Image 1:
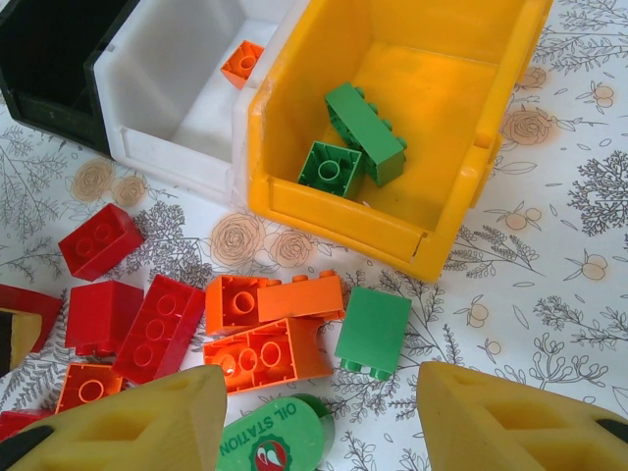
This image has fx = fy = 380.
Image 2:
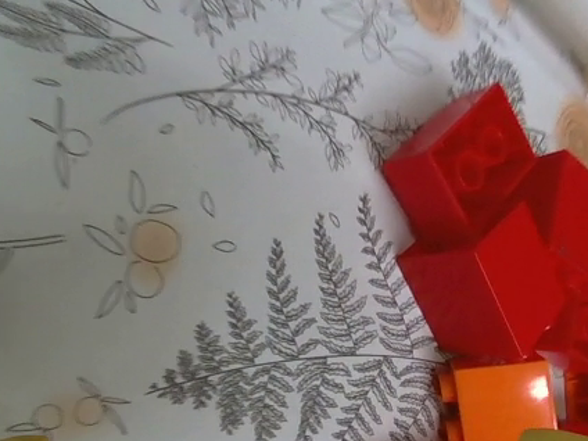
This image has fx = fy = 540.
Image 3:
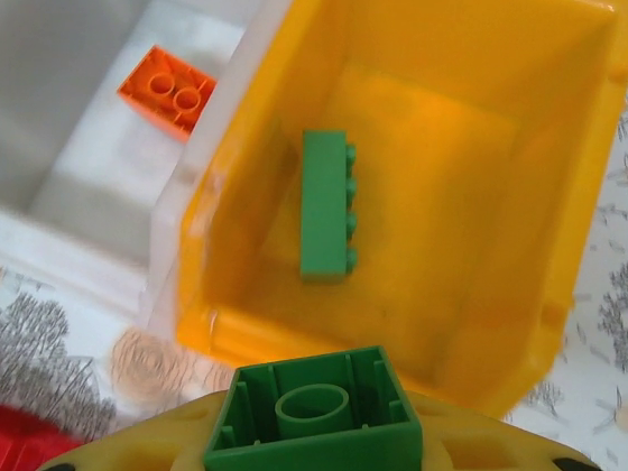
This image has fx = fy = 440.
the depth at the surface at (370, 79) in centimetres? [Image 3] 23.7
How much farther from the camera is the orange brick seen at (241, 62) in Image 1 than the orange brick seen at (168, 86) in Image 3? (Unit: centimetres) 7.1
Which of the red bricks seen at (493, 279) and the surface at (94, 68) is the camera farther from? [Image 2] red bricks seen at (493, 279)
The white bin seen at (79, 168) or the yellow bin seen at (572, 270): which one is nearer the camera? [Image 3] yellow bin
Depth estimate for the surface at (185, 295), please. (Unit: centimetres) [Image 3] 15.5
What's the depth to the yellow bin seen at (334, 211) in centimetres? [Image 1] 21.2
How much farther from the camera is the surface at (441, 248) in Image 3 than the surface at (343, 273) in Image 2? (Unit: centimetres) 4.6
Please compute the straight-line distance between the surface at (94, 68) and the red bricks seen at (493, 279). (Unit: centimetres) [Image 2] 12.3
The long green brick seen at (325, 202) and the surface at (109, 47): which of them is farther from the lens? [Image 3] surface at (109, 47)
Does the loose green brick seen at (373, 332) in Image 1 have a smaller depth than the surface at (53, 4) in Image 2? No
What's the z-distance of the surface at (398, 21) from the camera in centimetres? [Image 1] 26.9
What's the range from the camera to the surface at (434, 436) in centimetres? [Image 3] 7.0
